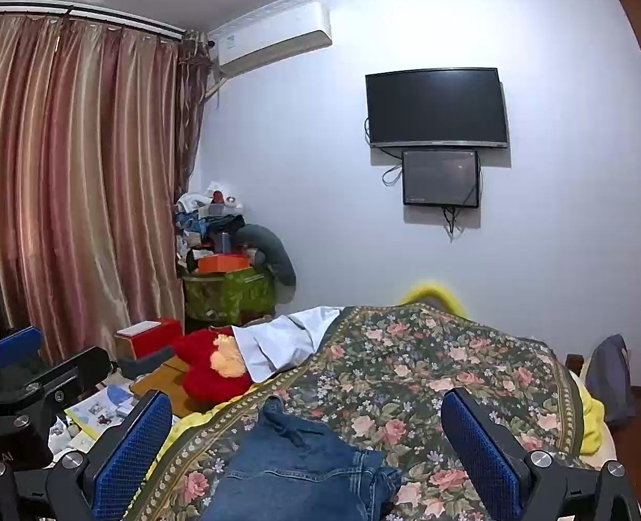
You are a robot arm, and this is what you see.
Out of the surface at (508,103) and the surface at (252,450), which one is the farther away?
the surface at (508,103)
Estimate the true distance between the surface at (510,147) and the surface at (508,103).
0.25 metres
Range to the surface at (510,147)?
1.38 metres
